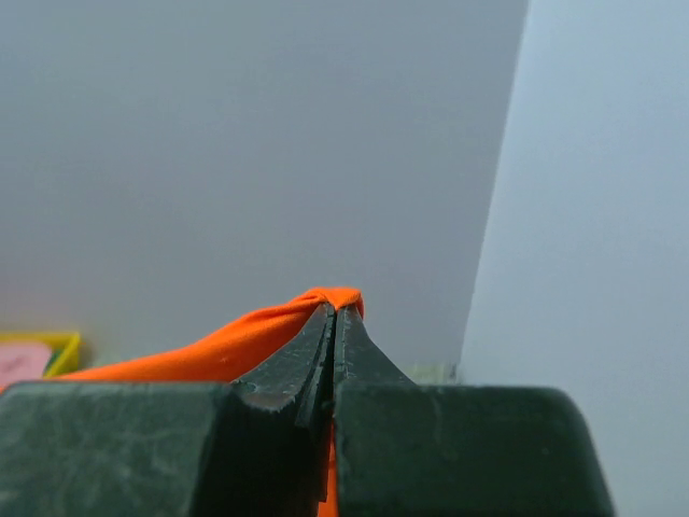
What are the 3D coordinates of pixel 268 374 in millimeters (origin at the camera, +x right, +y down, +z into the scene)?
(-16, 23, 82)

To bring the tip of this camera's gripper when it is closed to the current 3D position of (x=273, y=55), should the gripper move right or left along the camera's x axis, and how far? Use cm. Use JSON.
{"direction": "left", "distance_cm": 12.3}

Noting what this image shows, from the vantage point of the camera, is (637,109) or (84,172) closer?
(637,109)

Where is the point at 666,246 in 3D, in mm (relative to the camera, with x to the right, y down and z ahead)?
(287, -10, 383)

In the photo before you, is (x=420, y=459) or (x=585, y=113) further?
(x=585, y=113)

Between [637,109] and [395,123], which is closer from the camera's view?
[637,109]

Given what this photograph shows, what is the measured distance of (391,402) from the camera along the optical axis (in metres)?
0.033

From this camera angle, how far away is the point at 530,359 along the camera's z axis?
62.3cm

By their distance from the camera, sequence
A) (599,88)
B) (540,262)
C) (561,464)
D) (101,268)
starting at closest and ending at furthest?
(561,464) < (599,88) < (540,262) < (101,268)

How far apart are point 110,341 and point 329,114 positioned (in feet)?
2.208

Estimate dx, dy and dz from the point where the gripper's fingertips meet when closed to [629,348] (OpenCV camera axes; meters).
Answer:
(0.282, 0.073, 0.269)

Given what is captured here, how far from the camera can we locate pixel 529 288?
25.04 inches

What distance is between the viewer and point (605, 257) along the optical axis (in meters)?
0.463

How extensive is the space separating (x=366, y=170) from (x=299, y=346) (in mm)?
693

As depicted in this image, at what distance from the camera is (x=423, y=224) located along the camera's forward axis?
81.6 centimetres

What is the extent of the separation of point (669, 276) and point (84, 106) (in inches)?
33.46

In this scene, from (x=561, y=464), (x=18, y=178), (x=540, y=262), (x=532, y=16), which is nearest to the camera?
(x=561, y=464)

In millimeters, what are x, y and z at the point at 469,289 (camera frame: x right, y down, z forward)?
(243, 67, 881)

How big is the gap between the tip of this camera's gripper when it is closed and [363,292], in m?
0.729

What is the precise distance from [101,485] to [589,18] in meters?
0.657

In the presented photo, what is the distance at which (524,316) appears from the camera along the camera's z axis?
0.645m

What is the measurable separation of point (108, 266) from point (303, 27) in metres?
0.582

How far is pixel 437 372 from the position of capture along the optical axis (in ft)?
3.101

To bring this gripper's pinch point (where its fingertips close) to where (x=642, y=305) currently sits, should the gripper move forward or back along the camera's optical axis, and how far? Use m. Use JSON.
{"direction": "forward", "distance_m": 0.256}

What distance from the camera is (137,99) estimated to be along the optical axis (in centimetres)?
70.1

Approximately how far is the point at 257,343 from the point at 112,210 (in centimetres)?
77.2

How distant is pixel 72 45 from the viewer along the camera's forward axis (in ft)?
2.176
